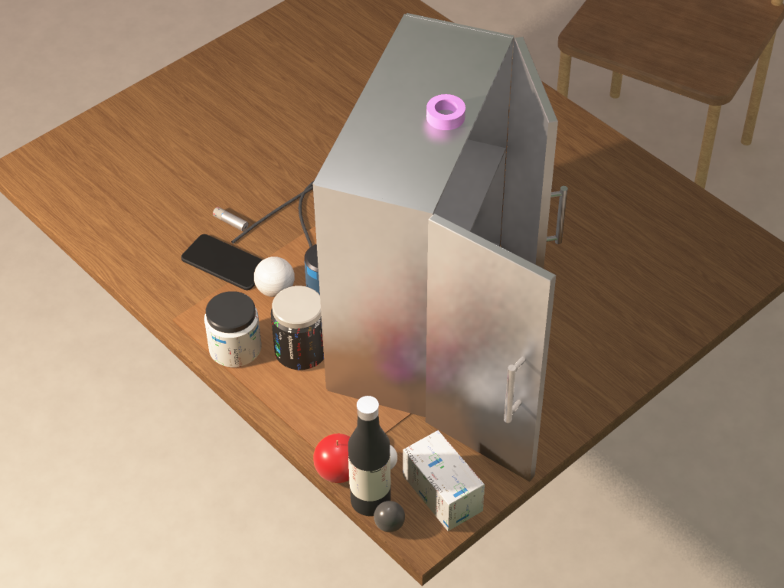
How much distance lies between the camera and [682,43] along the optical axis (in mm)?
3675

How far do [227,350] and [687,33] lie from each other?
173.7cm

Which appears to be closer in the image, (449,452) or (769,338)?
(449,452)

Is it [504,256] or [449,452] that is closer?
[504,256]

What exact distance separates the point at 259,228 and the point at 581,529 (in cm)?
109.2

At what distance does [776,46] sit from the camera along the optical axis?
437.8cm

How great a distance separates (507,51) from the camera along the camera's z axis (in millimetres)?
2292

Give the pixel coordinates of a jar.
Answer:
(298, 328)

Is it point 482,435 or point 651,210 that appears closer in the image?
point 482,435

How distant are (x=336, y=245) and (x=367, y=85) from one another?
24.4 cm

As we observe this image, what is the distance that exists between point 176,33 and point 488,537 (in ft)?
6.165

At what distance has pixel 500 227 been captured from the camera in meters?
2.612

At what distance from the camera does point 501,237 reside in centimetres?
266.3

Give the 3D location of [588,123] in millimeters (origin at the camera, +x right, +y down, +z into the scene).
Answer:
(360, -312, 2852)

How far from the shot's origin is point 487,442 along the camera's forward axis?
2.324 m

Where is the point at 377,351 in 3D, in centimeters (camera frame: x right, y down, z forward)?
(-2.2, 8.6, 232.7)

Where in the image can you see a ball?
[273, 276]

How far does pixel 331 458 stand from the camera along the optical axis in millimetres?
2280

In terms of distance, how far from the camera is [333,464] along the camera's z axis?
7.480 feet
